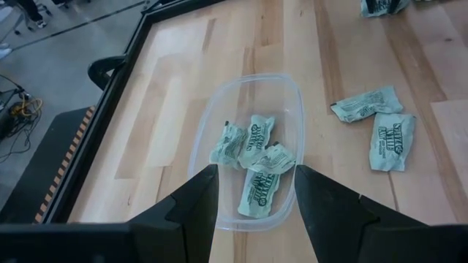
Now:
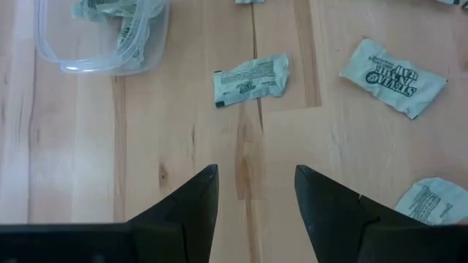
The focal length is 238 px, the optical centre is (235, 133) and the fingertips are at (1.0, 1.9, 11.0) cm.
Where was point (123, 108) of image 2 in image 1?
[244, 253]
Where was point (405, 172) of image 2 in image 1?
out of view
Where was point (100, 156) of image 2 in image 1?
out of view
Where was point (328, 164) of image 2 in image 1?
out of view
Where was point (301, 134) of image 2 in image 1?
out of view
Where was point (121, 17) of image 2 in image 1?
[248, 166]
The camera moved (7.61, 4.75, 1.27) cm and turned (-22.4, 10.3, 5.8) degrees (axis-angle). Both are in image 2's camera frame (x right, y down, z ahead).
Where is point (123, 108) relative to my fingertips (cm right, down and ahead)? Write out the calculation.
Match in image 1: (244, 253)
Lens distortion: small
Corrected for the turn = (244, 253) rotated by (22.4, -10.3, -5.8) degrees = (208, 152)
Disparity in x = 208 - 123 = 85 px
Pixels from centre = 208 - 235 = -27 px
Depth = (focal length * move right - pixels from centre * move ahead) / disparity = (238 * 7.61 - (-27) * 1.27) / 85 = (1811.18 - (-34.29)) / 85 = 1845.47 / 85 = 21.7 cm
Right of the camera = (x - centre x) * depth / focal length = (123 - 235) * 21.7 / 238 = -10.2 cm
Down from the camera = (y - centre y) * depth / focal length = (108 - 133) * 21.7 / 238 = -2.3 cm
From the fingertips = (right, down, depth) - fingertips = (-10.2, -2.3, 21.7) - (1.0, 1.9, 11.0) = (-11.2, -4.2, 10.7) cm
Is that point where the fingertips would close? no
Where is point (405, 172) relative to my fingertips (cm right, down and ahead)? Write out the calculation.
Match in image 1: out of view, so can't triangulate
Depth by eye: about 15.2 cm
Right of the camera = (x - centre x) * depth / focal length = (405 - 235) * 15.2 / 238 = 10.9 cm
Down from the camera = (y - centre y) * depth / focal length = (172 - 133) * 15.2 / 238 = 2.5 cm
From the fingertips = (right, down, depth) - fingertips = (10.9, 2.5, 15.2) - (1.0, 1.9, 11.0) = (9.9, 0.6, 4.2) cm
Is that point where the fingertips would close? no
